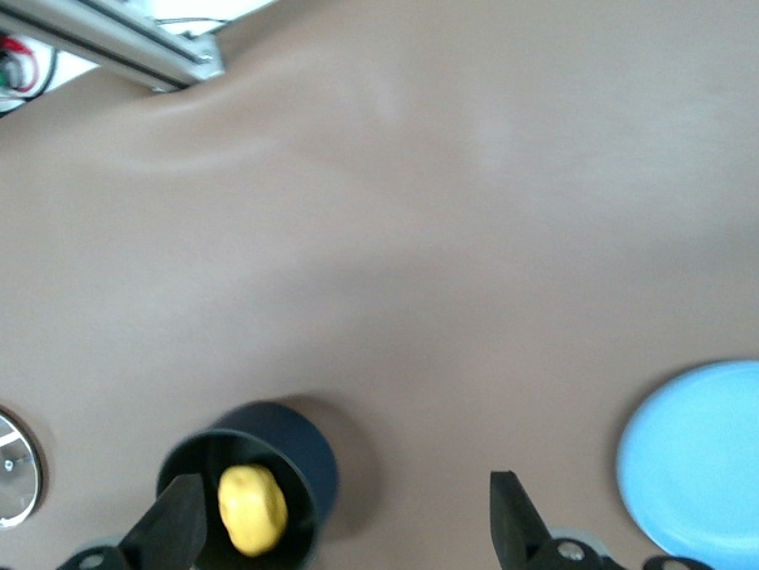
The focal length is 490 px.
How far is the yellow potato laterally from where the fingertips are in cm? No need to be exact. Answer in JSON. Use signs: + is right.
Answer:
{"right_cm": -12}
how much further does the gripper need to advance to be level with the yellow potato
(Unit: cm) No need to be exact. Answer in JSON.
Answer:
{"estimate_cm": 31}
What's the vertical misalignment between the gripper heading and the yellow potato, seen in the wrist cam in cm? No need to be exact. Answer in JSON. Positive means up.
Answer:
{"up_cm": -17}
